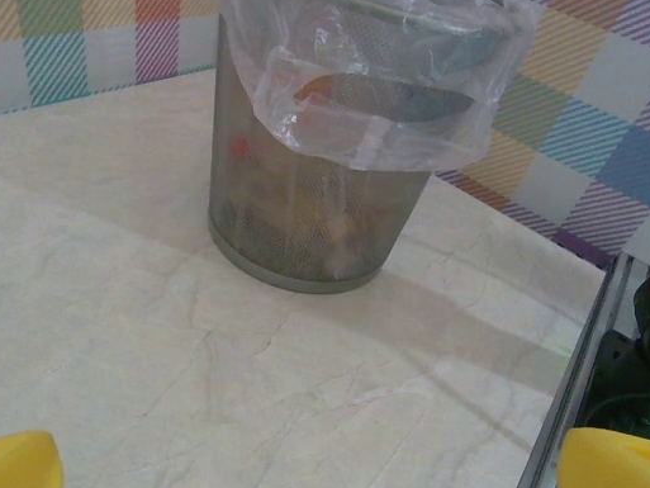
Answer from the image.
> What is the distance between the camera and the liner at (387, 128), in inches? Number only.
14.7
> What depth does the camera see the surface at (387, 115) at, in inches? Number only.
14.4
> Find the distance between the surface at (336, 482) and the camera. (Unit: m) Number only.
0.363
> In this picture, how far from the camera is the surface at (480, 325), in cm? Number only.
54.2
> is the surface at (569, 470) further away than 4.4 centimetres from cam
Yes
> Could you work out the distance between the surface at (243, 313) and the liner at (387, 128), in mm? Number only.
216
